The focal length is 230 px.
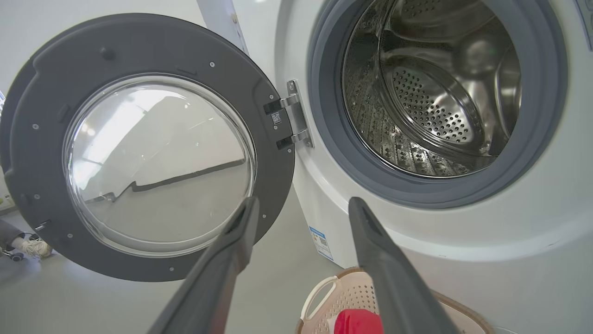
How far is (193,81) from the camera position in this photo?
33.8cm

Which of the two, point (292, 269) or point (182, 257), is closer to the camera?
point (182, 257)

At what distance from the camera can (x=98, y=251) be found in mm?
339

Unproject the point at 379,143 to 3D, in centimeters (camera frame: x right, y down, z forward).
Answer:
(21.2, -5.5, 56.5)

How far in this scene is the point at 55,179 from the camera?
300 mm

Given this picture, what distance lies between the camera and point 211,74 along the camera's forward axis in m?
0.348

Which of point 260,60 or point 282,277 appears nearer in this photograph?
point 260,60

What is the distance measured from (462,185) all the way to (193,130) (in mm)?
378

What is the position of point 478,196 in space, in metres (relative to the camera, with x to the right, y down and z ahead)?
(0.218, 0.037, 0.264)

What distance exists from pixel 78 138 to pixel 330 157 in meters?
0.388

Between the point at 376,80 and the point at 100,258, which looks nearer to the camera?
the point at 100,258

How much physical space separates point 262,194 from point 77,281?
97.8 centimetres

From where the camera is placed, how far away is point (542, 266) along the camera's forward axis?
225mm

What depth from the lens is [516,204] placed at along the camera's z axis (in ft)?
0.775

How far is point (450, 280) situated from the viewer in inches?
13.01

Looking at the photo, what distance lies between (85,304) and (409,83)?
1.191 m

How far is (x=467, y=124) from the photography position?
0.508m

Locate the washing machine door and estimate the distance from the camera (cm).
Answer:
[41, 92], 27.3 cm
